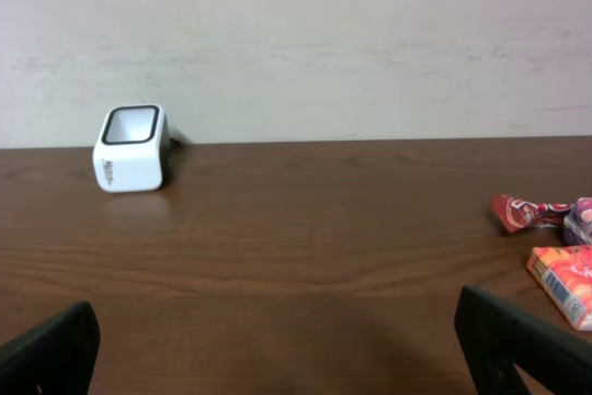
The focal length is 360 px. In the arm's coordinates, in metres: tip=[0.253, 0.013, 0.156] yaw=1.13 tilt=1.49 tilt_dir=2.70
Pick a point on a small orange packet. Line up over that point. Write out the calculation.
Small orange packet: pixel (576, 270)
Going straight down, the gripper lands: below the picture
Error right in the picture ≈ 0.248 m
Error up in the picture ≈ 0.160 m
Picture right, in the arm's axes = (cos(yaw), sin(yaw)) = (cos(1.13), sin(1.13)) = (0.427, 0.904)
Picture up, in the arm's axes = (-sin(yaw), cos(yaw)) = (-0.904, 0.427)
Move = error right × picture right + error up × picture up = 0.248 × (0.427, 0.904) + 0.160 × (-0.904, 0.427) = (-0.039, 0.293) m
Goal = tip + move = (0.253, 0.013) + (-0.039, 0.293) = (0.214, 0.306) m
Distance to move = √((-0.039)² + 0.293²) = 0.296 m
Lined up before moving (within 0.02 m)? 0.296 ≥ 0.02, so no
